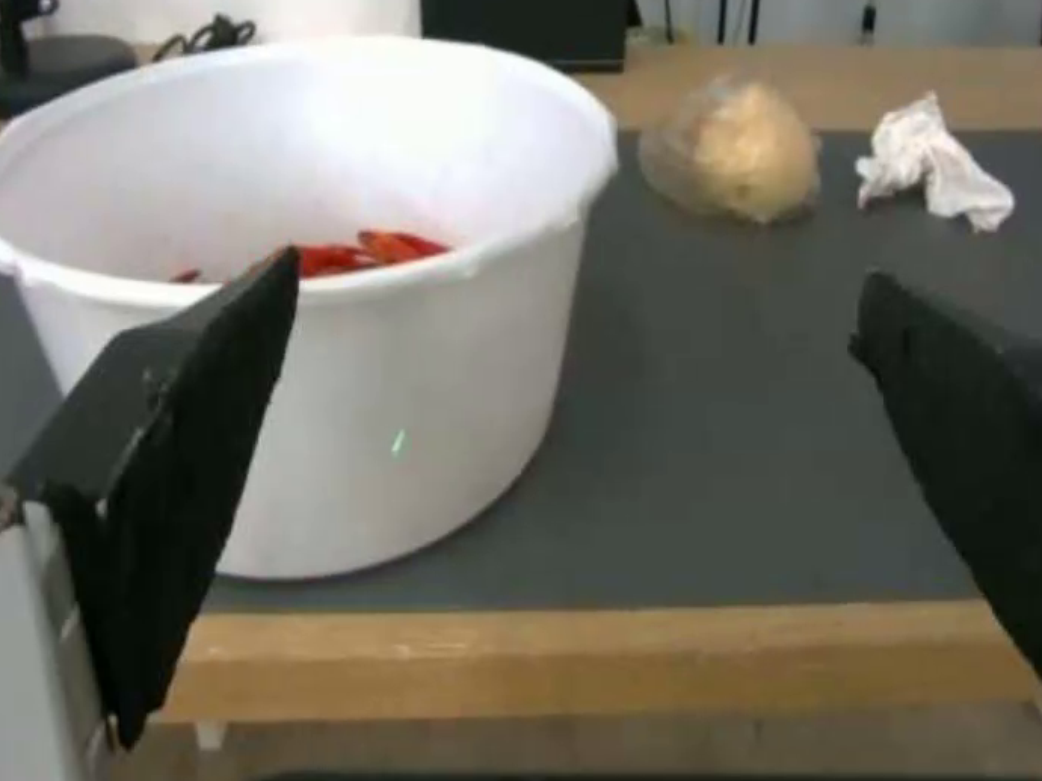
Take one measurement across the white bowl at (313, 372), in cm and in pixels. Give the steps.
Real span ≈ 21.7 cm
Endpoints: (271, 45), (339, 571)
Span in the image = sqrt((339 - 271)^2 + (571 - 45)^2) = 530 px
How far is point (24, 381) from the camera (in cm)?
32.4
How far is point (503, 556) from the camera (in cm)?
25.7
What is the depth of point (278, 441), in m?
0.212
